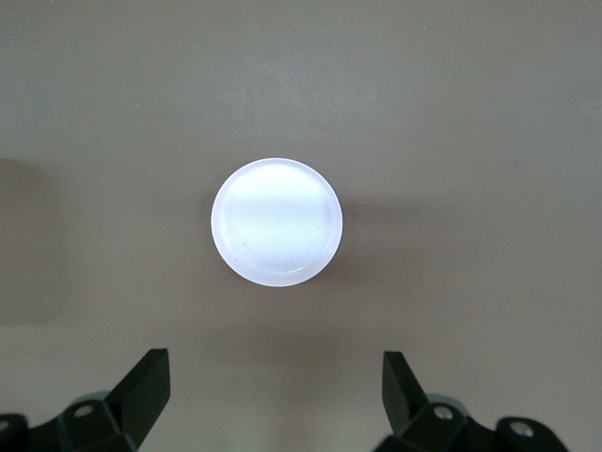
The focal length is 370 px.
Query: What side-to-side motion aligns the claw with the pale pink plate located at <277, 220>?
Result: 2.4 centimetres to the left
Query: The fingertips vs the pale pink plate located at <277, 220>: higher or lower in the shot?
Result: lower
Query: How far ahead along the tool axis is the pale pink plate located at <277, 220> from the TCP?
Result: 36.8 centimetres
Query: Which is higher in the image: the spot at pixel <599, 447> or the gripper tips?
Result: the gripper tips
